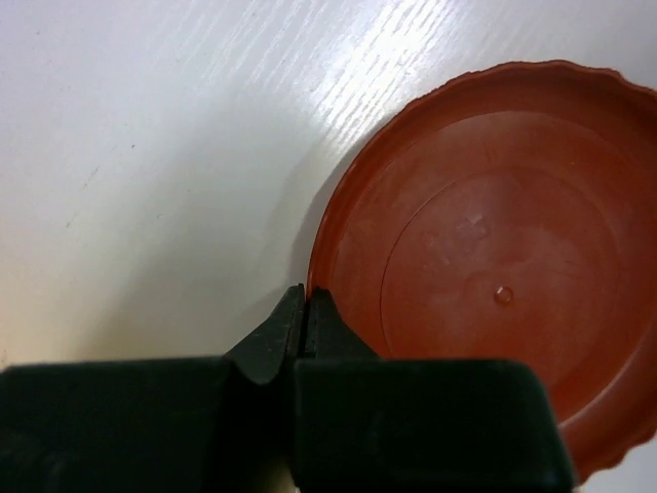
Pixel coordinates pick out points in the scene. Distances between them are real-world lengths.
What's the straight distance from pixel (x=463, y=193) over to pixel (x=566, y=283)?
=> 5.3 cm
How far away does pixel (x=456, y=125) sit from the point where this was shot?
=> 14.3 cm
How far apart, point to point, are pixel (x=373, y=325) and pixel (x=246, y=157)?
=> 7.7 cm
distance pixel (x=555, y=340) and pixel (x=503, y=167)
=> 7.0 cm
